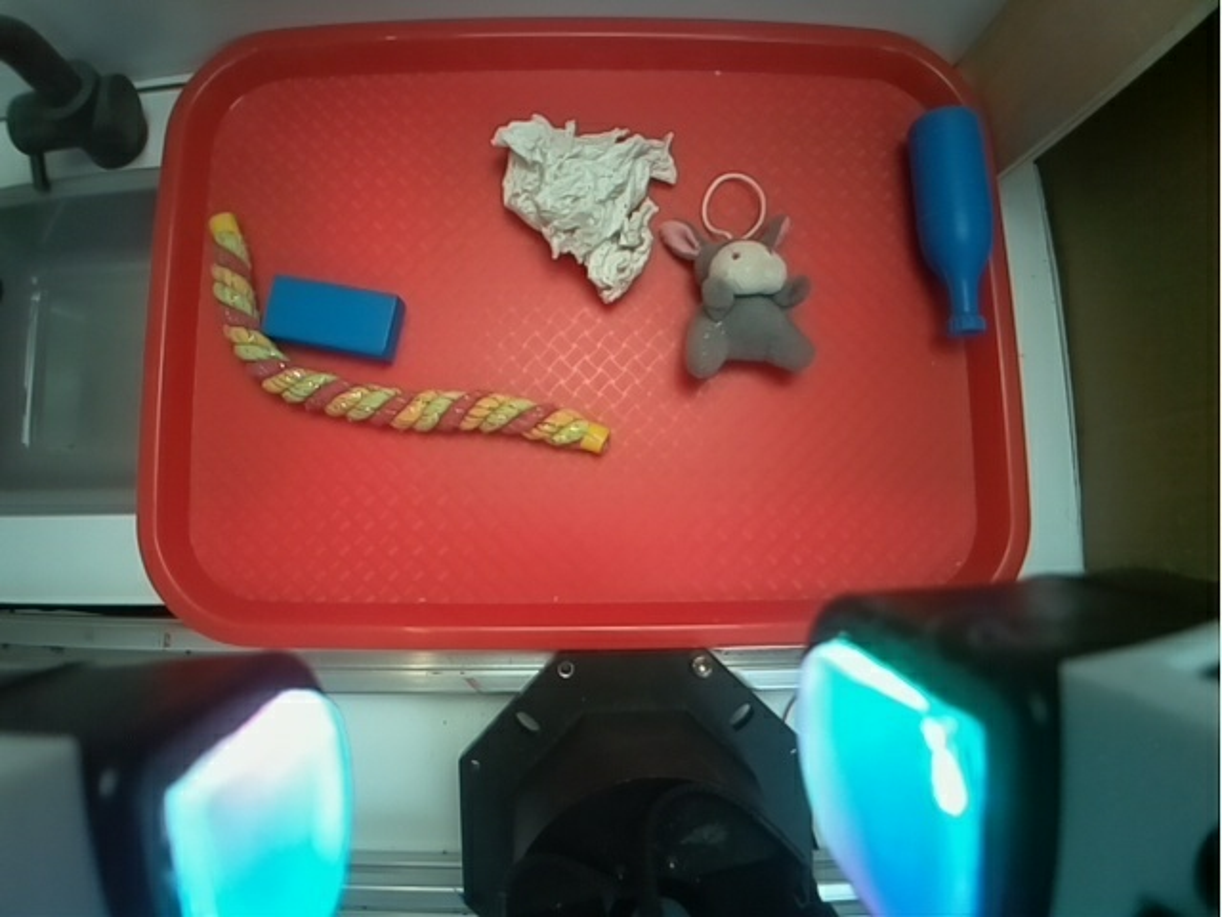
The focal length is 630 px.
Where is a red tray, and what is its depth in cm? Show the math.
Location: (571, 554)
Opposite edges: (147, 335), (1012, 335)
Size in the image = 1012 - 147 = 865 px
Real size: about 39.7 cm
Depth = focal length * real size / size in the image = 630 * 39.7 / 865 = 28.9 cm
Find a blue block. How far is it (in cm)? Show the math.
Location: (333, 318)
Opposite edges: (265, 305), (400, 330)
Size in the image = sqrt((400 - 265)^2 + (330 - 305)^2) = 137 px
Real size: about 6.4 cm
Depth = focal length * real size / size in the image = 630 * 6.4 / 137 = 29.4 cm
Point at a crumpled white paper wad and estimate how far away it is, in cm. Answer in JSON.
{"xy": [581, 193], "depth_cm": 27.2}
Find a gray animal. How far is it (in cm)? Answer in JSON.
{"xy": [741, 302], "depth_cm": 26.7}
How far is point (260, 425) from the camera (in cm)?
28.6
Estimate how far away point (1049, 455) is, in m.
0.304
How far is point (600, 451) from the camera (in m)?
0.283
